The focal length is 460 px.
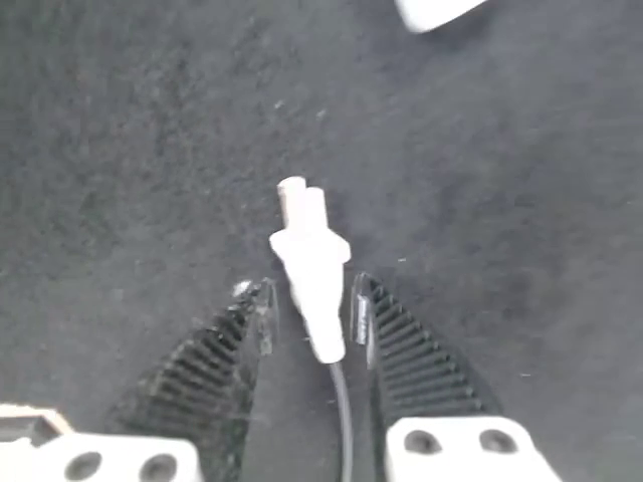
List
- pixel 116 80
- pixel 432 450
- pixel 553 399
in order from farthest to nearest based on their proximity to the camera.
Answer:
pixel 553 399, pixel 116 80, pixel 432 450

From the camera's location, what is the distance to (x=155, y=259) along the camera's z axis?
4.97 inches

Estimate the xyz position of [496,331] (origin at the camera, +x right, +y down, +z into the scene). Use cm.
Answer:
(5.8, 3.1, 14.7)

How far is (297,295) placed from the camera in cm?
12.6

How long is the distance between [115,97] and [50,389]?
0.09m

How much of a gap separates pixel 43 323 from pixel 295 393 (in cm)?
7.7

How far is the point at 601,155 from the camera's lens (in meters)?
0.13

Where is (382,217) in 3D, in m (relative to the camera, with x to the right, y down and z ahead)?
(0.019, -0.005, 0.130)

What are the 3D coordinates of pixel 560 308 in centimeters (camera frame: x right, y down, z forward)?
(7.8, 2.4, 14.7)

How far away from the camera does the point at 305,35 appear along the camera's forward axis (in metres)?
0.11

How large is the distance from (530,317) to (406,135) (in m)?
0.07

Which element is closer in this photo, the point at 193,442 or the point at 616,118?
the point at 193,442

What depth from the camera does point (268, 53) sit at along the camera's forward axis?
0.11 metres

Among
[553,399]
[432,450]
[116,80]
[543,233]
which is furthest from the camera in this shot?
[553,399]

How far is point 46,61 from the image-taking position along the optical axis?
107 millimetres

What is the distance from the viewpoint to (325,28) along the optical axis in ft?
0.37

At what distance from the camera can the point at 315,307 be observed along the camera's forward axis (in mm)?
125

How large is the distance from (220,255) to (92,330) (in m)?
0.04

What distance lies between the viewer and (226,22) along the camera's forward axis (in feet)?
0.36

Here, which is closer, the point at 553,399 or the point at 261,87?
the point at 261,87

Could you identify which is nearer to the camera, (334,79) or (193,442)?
(193,442)

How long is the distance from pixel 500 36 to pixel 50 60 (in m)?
0.11
